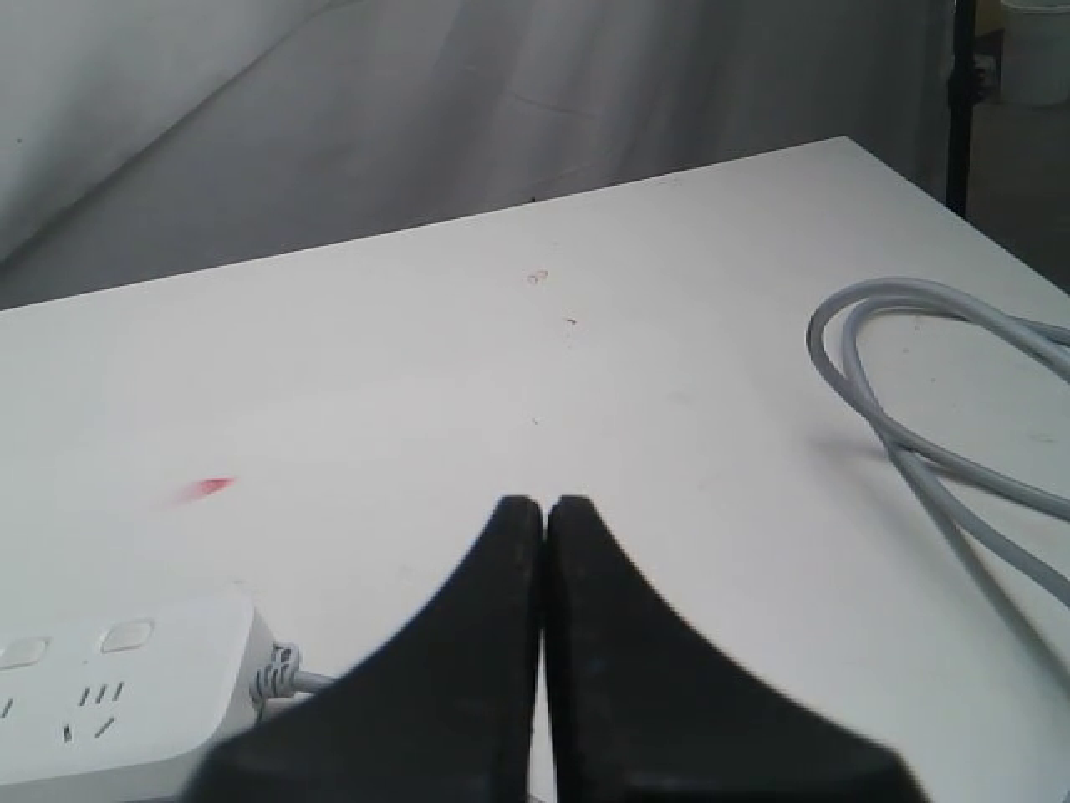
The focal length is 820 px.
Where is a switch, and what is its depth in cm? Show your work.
Position in the image: (124, 636)
Edges: (102, 640), (150, 632)
Size in pixels = sqrt((150 - 102)^2 + (640 - 632)^2) = 49 px
Physical size: about 1.9 cm
Distance = focal length * physical size / size in pixels = 820 * 1.9 / 49 = 31.8 cm
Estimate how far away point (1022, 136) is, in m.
2.24
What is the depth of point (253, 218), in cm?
93.1
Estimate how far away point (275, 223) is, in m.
0.94
